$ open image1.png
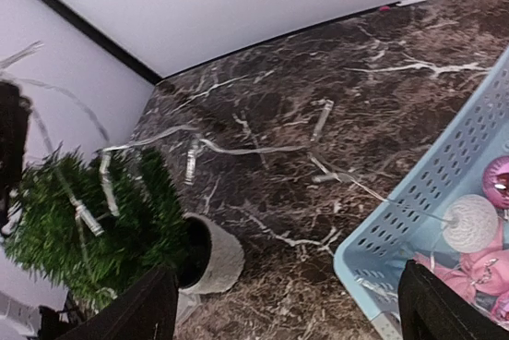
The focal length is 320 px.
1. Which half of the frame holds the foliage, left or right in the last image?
Left.
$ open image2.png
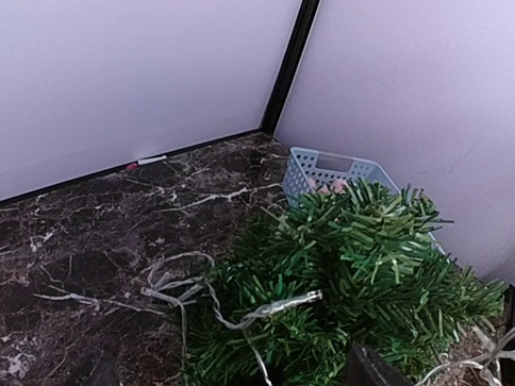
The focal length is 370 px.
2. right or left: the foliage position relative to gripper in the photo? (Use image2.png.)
Right.
